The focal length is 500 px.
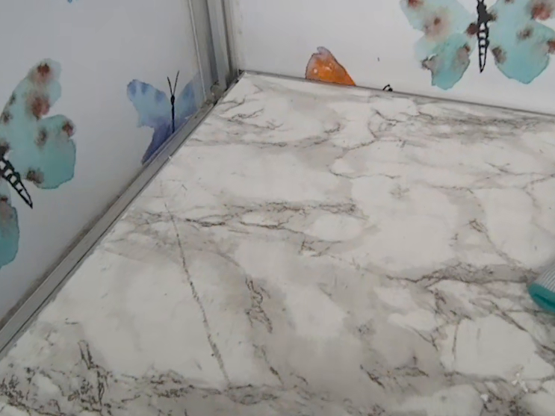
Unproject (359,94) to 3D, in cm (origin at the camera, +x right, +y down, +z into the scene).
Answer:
(8.2, -10.5, 48.8)

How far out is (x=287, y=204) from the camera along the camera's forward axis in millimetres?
381

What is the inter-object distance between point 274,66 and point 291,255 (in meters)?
0.276

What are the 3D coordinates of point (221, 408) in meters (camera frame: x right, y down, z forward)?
(-0.029, 0.099, 0.272)

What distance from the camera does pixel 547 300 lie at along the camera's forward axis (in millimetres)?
293

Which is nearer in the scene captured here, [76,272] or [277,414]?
[277,414]

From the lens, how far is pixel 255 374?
28.4cm

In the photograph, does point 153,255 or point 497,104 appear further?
point 497,104

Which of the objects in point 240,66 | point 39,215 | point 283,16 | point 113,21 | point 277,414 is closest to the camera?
point 277,414

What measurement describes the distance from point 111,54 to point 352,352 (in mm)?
308

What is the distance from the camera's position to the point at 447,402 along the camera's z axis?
26.5 centimetres

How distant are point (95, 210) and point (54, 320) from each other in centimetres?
15.0

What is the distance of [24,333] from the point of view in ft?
1.030

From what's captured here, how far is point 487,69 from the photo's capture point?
46.7 cm

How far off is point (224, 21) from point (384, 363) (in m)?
0.387

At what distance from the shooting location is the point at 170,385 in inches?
11.20

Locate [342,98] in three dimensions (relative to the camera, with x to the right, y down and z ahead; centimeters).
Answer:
(6.4, -10.0, 48.4)

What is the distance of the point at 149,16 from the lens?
462mm

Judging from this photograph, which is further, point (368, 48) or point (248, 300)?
point (368, 48)

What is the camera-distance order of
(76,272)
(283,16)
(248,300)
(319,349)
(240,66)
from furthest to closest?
(240,66) > (283,16) > (76,272) > (248,300) > (319,349)

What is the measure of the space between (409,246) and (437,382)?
0.307ft

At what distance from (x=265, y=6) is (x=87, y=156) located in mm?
231

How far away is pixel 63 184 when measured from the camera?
0.414 meters
